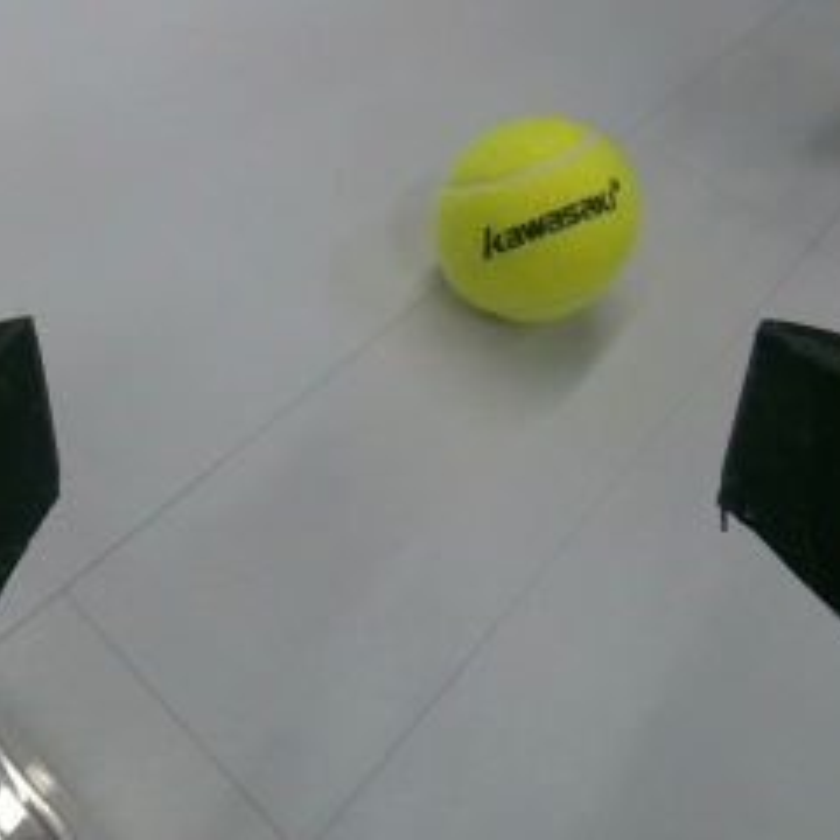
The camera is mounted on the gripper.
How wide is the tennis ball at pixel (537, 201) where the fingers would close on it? About 6.3 centimetres
